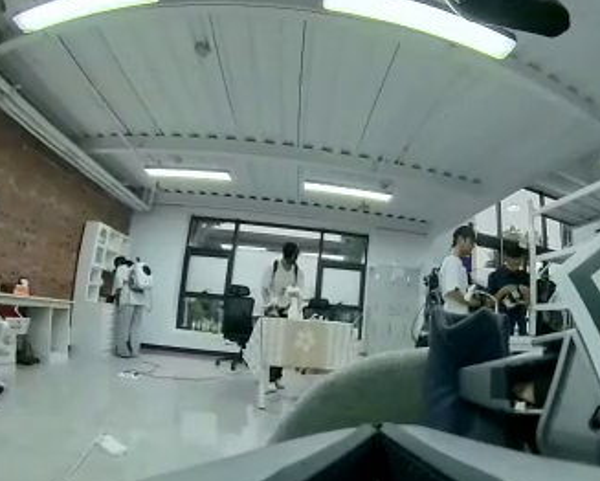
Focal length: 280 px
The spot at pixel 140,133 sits 3537mm from the camera.
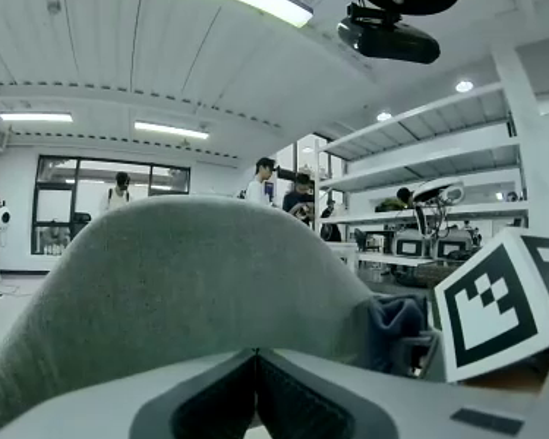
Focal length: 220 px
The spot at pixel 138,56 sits 2001mm from the camera.
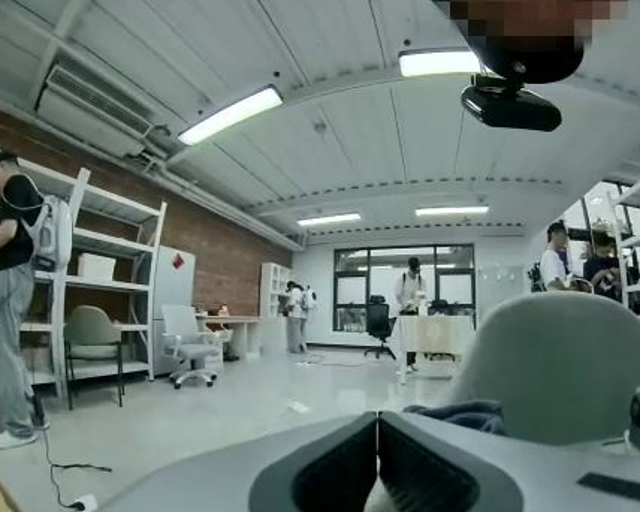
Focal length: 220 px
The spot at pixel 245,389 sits 2081mm from the camera.
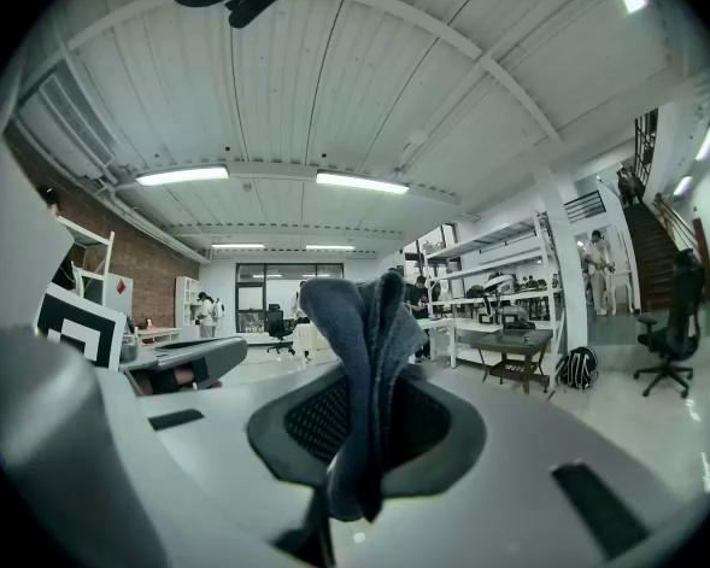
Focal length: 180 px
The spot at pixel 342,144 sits 1744mm from the camera.
